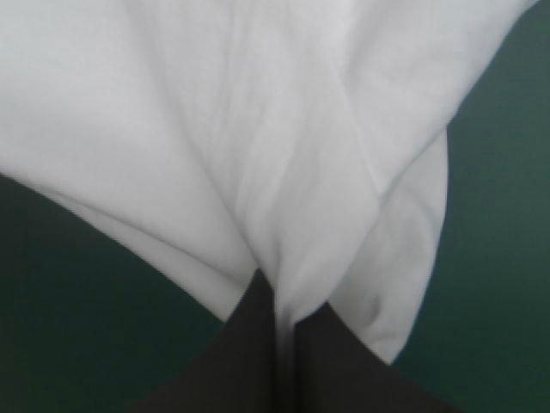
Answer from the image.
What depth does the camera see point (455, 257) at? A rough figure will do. Around 19 cm.
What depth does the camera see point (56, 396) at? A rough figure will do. Around 25 cm.
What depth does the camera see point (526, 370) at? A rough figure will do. Around 19 cm.
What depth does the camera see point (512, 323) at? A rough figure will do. Around 19 cm.
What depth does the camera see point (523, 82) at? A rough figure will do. Around 17 cm.
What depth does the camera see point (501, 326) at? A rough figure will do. Around 19 cm.
